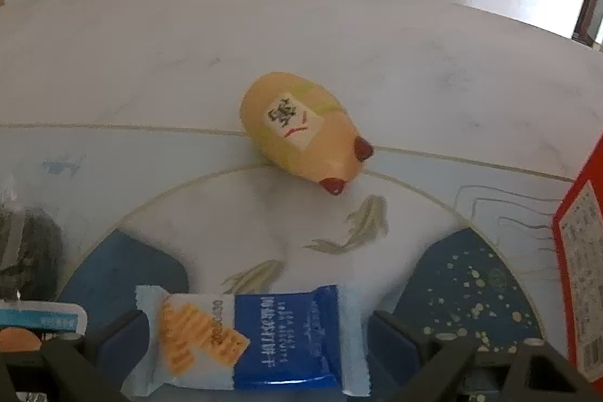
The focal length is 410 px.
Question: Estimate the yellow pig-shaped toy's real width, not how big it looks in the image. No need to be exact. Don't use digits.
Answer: Forty-six millimetres.

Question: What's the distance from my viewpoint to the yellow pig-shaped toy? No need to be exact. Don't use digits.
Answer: One hundred ninety-two millimetres.

